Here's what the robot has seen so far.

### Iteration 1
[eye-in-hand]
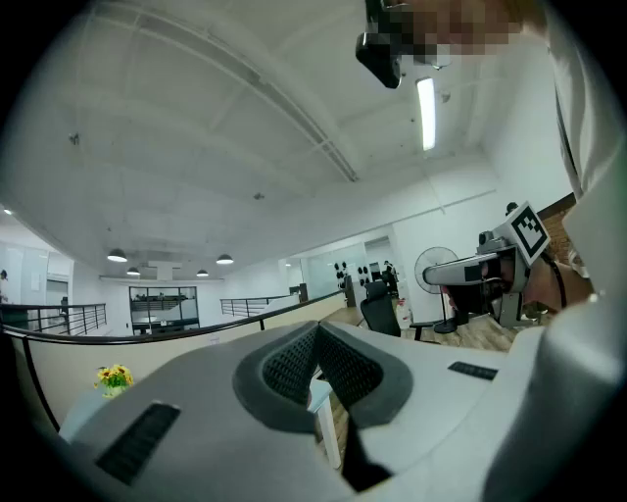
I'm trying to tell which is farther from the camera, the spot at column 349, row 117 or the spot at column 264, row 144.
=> the spot at column 264, row 144
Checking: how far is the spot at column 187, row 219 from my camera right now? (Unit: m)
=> approx. 3.57 meters
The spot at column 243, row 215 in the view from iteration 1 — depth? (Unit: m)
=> approx. 4.32 meters
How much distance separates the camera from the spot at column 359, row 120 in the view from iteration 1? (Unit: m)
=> approx. 1.83 meters

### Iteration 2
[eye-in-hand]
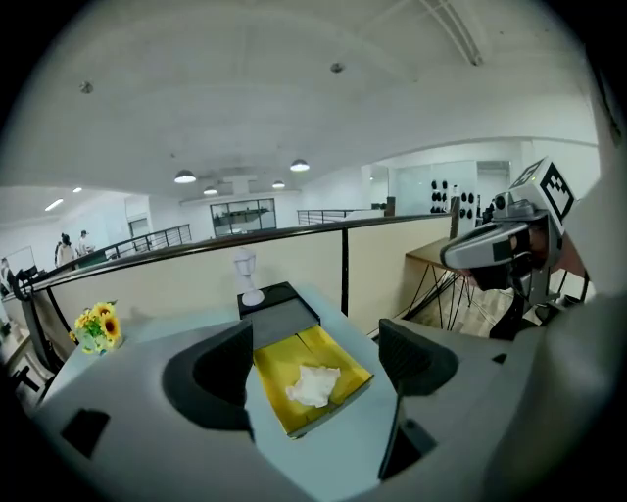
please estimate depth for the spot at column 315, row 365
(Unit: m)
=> approx. 0.31 meters
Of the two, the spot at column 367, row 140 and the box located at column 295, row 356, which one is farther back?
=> the spot at column 367, row 140
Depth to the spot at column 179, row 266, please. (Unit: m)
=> approx. 0.46 meters
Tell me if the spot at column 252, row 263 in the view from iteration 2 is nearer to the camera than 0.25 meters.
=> no
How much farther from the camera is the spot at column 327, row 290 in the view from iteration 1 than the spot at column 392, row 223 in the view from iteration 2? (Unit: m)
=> 4.65 meters
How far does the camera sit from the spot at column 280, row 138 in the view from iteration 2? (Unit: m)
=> approx. 3.91 meters
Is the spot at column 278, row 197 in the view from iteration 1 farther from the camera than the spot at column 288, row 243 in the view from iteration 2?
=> yes
